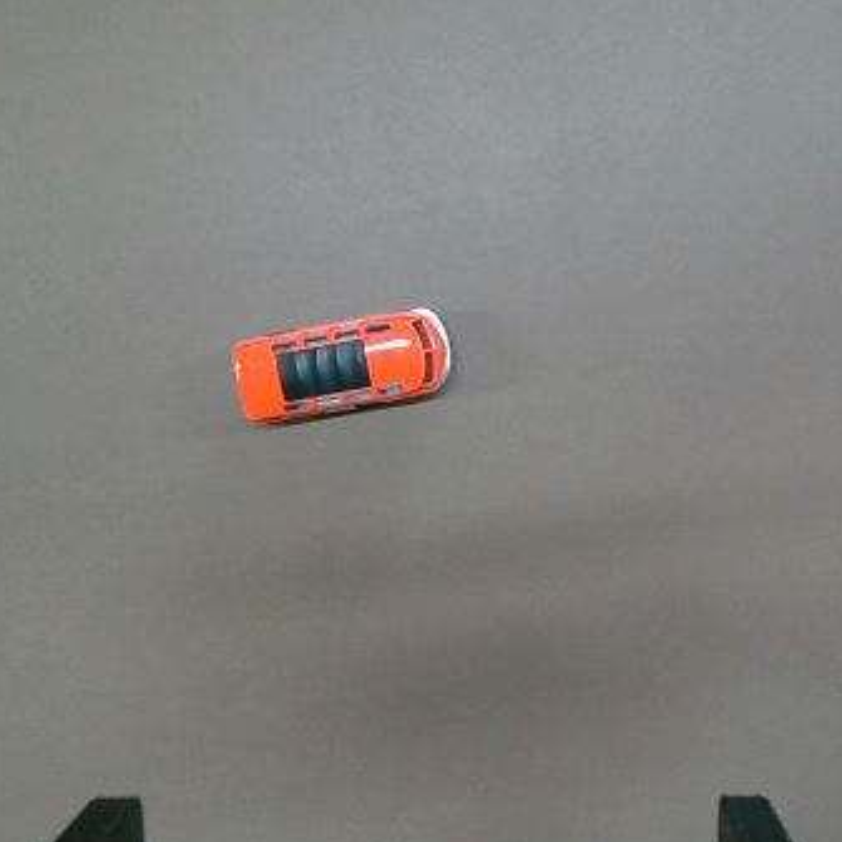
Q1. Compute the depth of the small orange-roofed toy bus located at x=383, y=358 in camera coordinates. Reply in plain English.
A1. The small orange-roofed toy bus located at x=383, y=358 sits about 55.4 centimeters away.

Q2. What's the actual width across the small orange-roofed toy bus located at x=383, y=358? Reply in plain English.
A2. About 5.1 centimeters across.

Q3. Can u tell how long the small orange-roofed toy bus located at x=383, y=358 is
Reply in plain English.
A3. Around 12.4 centimeters, longest side.

